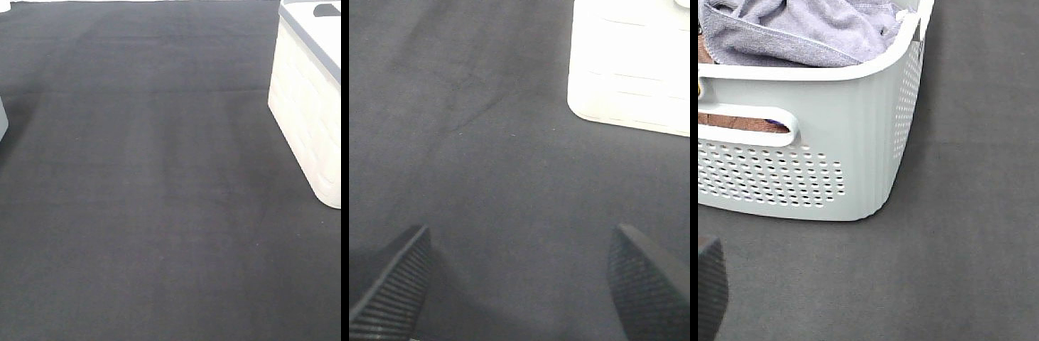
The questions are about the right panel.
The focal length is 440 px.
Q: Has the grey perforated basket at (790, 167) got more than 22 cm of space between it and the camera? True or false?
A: true
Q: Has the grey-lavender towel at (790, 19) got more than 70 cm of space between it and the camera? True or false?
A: false
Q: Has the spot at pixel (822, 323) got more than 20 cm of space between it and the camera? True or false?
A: true
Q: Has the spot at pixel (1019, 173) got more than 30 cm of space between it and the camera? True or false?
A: true
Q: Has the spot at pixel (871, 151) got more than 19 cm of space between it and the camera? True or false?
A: true
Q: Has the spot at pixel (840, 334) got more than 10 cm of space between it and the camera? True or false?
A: true
